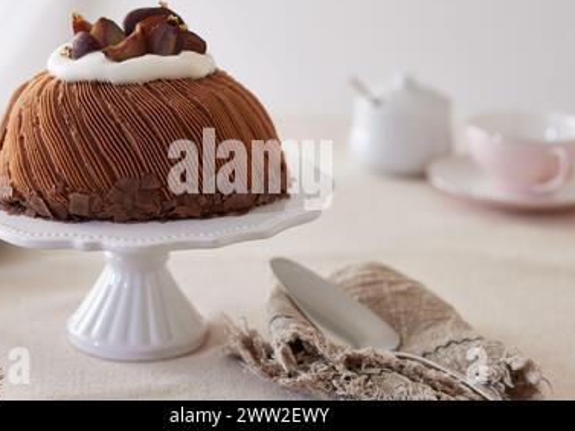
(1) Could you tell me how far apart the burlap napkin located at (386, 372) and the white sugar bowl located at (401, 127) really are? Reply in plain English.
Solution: Measured point to point, the burlap napkin located at (386, 372) and the white sugar bowl located at (401, 127) are 42.0 cm apart.
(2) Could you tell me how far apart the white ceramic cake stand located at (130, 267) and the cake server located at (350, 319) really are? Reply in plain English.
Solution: Measured point to point, the white ceramic cake stand located at (130, 267) and the cake server located at (350, 319) are 13.4 cm apart.
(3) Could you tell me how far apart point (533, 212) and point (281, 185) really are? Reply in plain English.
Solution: Measured point to point, point (533, 212) and point (281, 185) are 31.0 cm apart.
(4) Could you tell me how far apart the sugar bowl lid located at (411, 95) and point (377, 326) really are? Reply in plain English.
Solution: Measured point to point, the sugar bowl lid located at (411, 95) and point (377, 326) are 37.1 cm apart.
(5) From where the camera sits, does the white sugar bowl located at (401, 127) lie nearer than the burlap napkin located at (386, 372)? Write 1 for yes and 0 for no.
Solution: 0
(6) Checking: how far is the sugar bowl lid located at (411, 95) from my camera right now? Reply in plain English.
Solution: The sugar bowl lid located at (411, 95) lies at roughly 131.1 cm from the camera.
